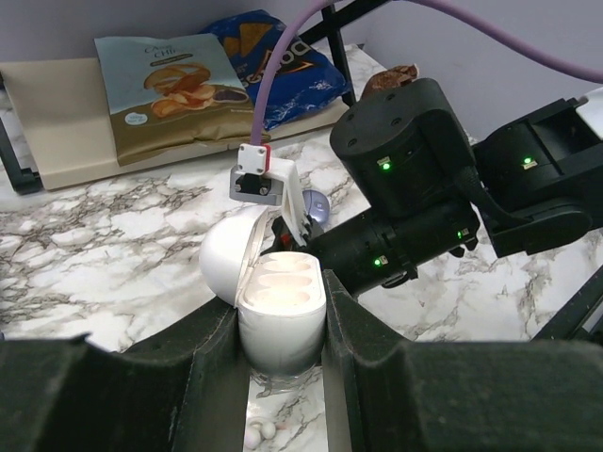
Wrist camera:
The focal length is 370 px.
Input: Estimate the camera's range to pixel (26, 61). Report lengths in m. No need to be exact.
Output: It's 0.52 m away.
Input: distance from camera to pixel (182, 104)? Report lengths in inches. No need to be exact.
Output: It's roughly 20 in from the lens.
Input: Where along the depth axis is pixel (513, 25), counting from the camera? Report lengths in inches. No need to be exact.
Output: 27 in.
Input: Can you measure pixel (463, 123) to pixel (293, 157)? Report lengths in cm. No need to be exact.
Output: Somewhere around 46 cm.
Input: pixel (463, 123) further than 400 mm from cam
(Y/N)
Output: Y
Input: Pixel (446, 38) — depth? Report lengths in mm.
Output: About 779 mm from the camera.
